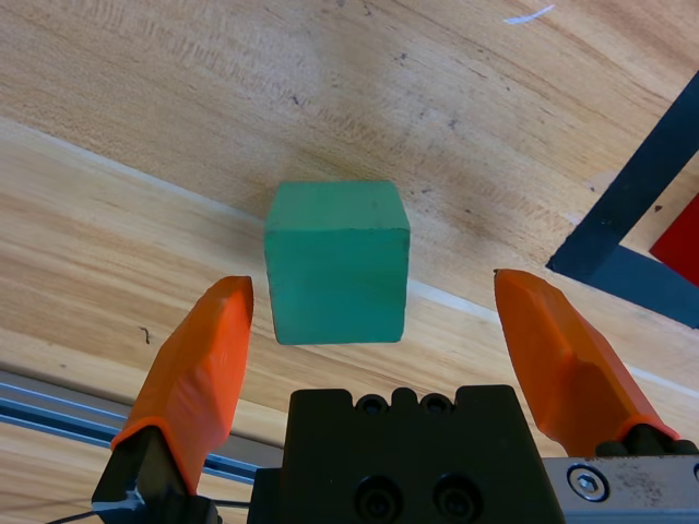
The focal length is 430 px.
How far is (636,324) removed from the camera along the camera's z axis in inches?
7.36

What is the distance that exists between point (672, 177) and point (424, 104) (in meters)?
0.096

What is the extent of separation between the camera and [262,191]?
15.3 cm

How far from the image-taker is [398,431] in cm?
7.3

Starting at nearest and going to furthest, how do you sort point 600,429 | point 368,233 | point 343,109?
point 600,429, point 368,233, point 343,109

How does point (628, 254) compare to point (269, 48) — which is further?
point (628, 254)

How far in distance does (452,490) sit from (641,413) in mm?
44

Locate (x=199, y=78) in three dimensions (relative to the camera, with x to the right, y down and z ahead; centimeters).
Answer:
(-4.7, -5.9, 13.4)

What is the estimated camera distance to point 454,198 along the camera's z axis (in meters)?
0.156

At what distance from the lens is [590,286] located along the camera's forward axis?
6.94 inches

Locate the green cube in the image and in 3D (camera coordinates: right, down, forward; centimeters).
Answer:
(338, 260), at (-0.3, -0.1, 12.1)

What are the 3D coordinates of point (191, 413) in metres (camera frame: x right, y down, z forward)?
(-0.034, 0.032, 0.093)

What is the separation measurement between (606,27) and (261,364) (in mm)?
178

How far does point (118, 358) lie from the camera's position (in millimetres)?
189

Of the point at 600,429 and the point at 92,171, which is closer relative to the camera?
the point at 600,429

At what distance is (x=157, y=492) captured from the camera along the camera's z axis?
0.075 m

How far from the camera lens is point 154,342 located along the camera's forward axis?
7.29 inches

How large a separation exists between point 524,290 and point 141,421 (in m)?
0.100
